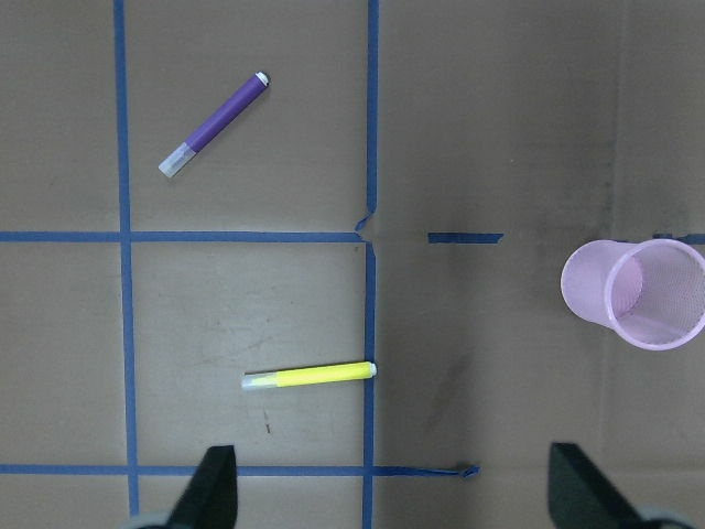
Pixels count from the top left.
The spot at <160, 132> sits 489 millimeters from the camera.
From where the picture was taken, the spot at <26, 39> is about 480 millimeters away.
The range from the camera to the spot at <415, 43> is 485 millimeters.
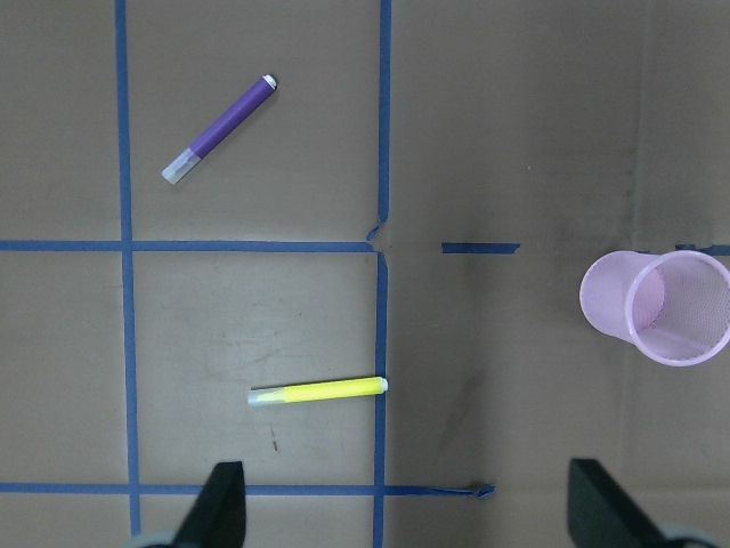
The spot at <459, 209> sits 496 millimeters from the camera.
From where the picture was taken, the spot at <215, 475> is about 135 millimeters away.
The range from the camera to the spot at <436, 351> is 507 millimeters.
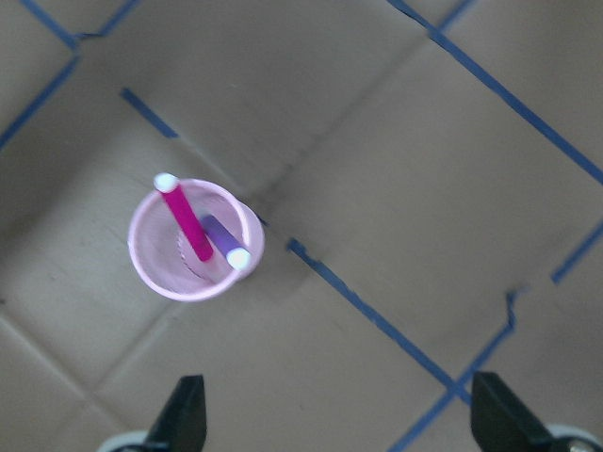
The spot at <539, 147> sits 408 millimeters from the camera.
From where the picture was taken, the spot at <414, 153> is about 412 millimeters away.
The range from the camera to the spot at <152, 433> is 111 millimeters.
